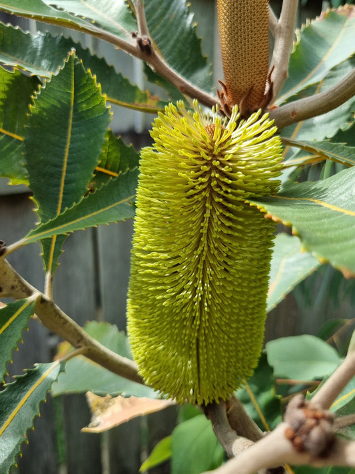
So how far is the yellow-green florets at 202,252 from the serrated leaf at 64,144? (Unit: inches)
roughly 4.9 in

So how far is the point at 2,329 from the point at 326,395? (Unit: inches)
roughly 8.2 in

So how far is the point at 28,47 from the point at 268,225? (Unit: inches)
roughly 8.6 in

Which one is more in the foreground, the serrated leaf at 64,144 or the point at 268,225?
the point at 268,225

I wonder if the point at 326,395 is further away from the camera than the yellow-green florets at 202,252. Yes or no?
no

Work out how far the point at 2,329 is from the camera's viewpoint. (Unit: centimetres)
roughly 40.3 cm

